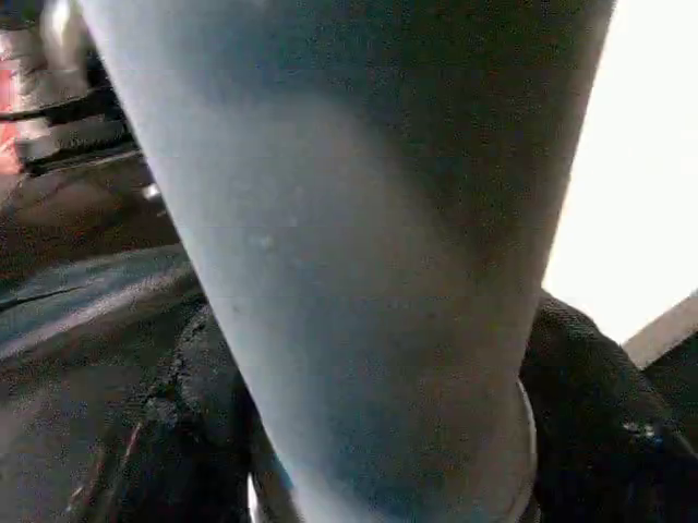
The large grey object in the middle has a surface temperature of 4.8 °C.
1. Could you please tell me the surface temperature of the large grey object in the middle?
The large grey object has a surface temperature of 4.8 °C.
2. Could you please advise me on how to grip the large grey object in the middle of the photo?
Close on its sides slowly with gentle, even pressure, as its smooth surface could slip.
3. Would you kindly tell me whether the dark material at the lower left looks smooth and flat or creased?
Creased and uneven
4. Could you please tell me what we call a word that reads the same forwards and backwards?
A word that reads the same in both directions is called a palindrome.
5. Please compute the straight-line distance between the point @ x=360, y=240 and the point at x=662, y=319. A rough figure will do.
Approximately 14cm.
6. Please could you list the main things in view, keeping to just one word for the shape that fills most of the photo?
Cylinder
